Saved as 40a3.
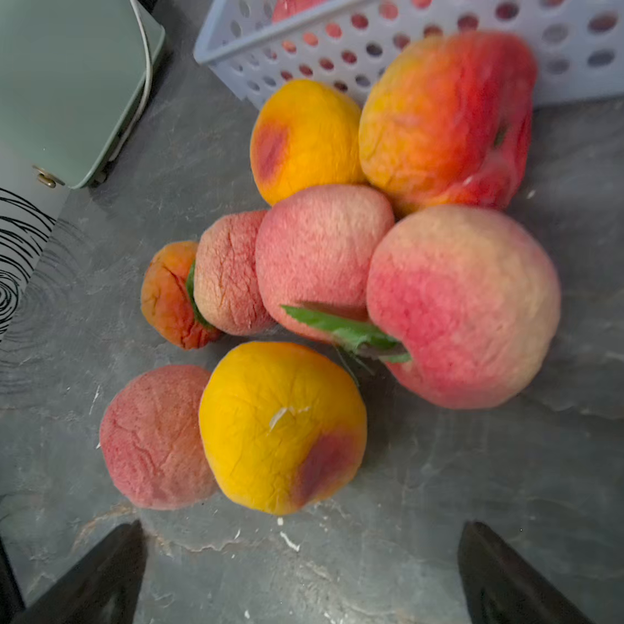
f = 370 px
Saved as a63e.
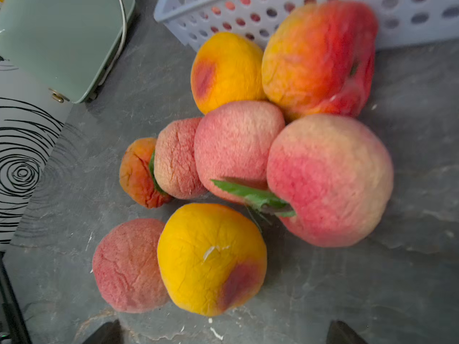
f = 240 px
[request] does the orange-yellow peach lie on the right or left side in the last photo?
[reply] right
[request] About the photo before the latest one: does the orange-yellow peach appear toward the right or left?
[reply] right
